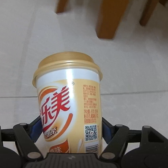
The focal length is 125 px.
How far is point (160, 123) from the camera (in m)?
0.320
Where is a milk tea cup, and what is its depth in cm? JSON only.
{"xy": [69, 95], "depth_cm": 10.6}
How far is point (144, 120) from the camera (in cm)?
32.2
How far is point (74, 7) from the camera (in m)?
0.523
